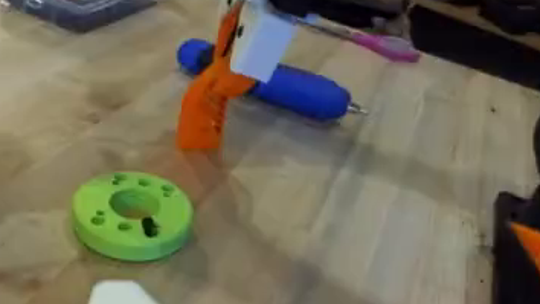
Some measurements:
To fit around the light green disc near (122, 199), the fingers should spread 8.7 centimetres.
